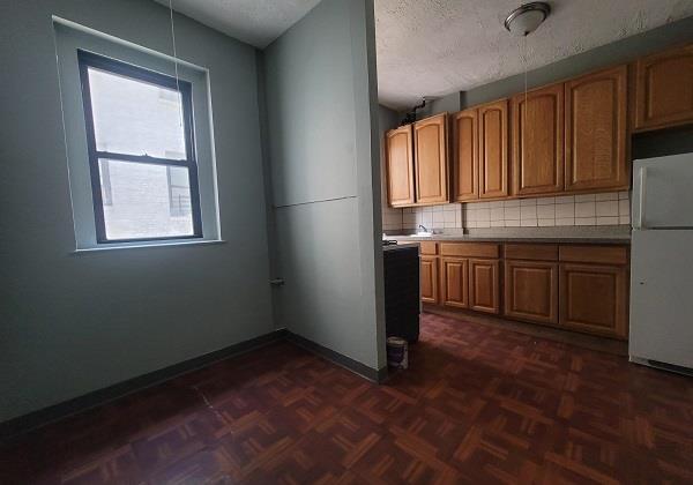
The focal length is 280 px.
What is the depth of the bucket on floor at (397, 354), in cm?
209.4
